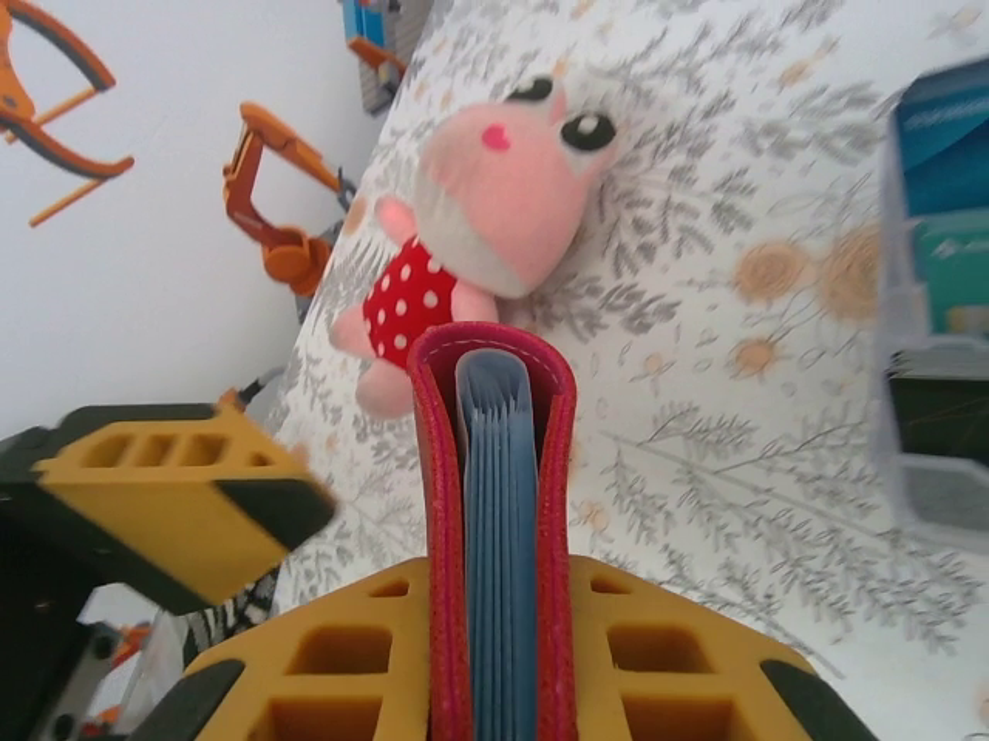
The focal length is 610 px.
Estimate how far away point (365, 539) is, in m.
0.419
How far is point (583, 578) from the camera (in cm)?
8.2
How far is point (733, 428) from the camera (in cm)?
25.1
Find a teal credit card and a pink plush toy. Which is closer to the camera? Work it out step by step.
Teal credit card: at (949, 240), depth ≈ 16.1 cm
Pink plush toy: at (510, 169), depth ≈ 29.8 cm
Depths: 16.1 < 29.8
Closer: teal credit card
